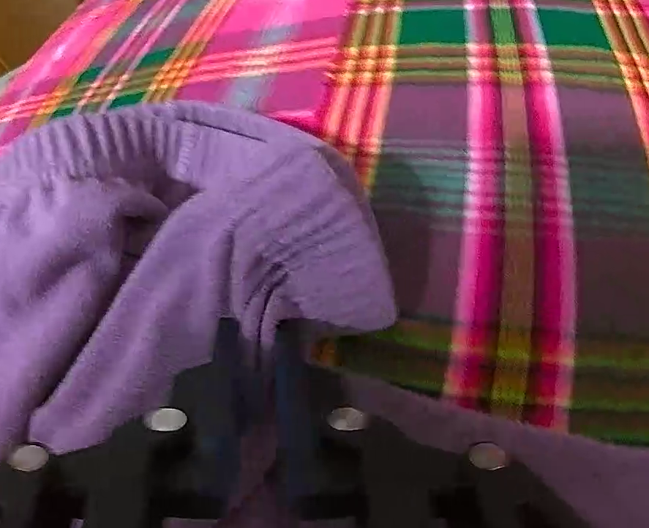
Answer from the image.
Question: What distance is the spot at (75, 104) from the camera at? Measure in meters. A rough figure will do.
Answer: 0.29 meters

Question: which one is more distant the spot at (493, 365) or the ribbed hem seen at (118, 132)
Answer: the ribbed hem seen at (118, 132)

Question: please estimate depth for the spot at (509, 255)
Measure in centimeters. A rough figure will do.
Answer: 14 centimeters

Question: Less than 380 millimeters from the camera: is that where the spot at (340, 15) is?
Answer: yes

